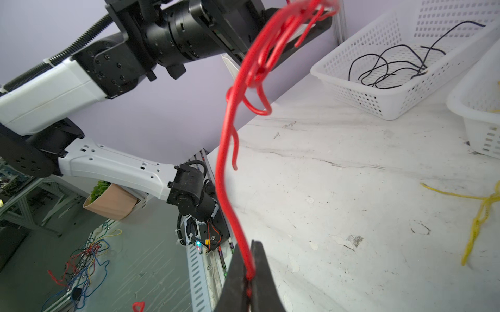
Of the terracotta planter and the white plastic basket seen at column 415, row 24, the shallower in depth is the white plastic basket.
